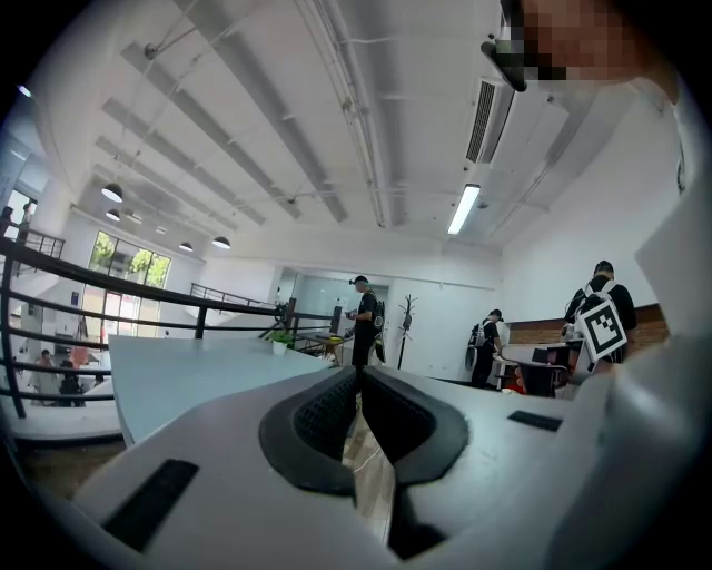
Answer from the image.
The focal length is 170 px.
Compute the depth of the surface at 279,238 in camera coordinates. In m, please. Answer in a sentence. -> The surface at 279,238 is at a depth of 4.88 meters.
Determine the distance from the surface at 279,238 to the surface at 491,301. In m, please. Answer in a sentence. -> The estimated distance from the surface at 491,301 to the surface at 279,238 is 5.97 meters.
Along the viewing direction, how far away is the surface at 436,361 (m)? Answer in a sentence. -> The distance from the camera to the surface at 436,361 is 3.21 meters.
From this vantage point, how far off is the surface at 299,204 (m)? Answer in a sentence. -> The camera sees the surface at 299,204 at a depth of 4.12 meters.
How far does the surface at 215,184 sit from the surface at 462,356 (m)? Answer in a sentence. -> The direct distance between the surface at 462,356 and the surface at 215,184 works out to 7.28 meters.
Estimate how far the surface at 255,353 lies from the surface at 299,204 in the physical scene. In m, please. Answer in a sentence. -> The distance of the surface at 299,204 from the surface at 255,353 is about 4.14 meters.
